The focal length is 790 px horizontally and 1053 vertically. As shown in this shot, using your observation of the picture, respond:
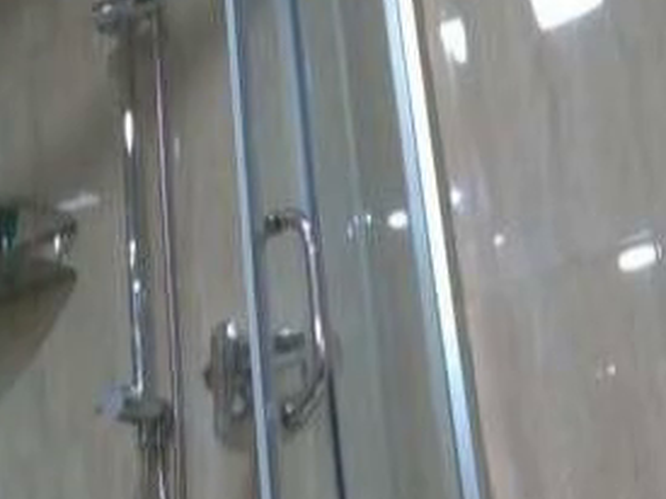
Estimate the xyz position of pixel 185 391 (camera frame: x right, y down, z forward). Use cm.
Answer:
(-22.4, 16.9, 128.5)

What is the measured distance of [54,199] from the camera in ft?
4.90

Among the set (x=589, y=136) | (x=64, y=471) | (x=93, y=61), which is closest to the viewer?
(x=589, y=136)

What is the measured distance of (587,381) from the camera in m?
1.01

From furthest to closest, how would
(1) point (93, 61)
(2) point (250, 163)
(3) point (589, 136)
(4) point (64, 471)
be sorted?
(1) point (93, 61) → (4) point (64, 471) → (3) point (589, 136) → (2) point (250, 163)

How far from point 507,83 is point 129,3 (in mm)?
669

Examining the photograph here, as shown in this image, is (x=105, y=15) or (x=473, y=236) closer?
(x=473, y=236)

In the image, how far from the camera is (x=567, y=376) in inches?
40.29

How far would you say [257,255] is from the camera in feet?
2.39

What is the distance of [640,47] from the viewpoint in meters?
1.07

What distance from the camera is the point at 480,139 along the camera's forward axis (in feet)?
3.81

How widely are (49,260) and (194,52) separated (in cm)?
35.5

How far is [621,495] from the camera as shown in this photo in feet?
3.13

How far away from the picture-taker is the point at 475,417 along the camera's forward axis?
1.05 metres

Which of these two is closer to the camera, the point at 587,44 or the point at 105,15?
the point at 587,44

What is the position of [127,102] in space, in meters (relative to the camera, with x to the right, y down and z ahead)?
(-0.339, -0.183, 1.450)

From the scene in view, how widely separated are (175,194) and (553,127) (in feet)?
2.08

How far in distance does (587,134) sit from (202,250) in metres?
0.63

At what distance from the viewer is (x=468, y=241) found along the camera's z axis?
1.14m

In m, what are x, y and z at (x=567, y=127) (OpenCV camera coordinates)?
(0.338, -0.133, 1.103)

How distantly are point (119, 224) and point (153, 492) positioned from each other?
36.1 centimetres

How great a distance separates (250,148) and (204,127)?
64.6cm

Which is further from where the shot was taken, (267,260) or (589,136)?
(589,136)
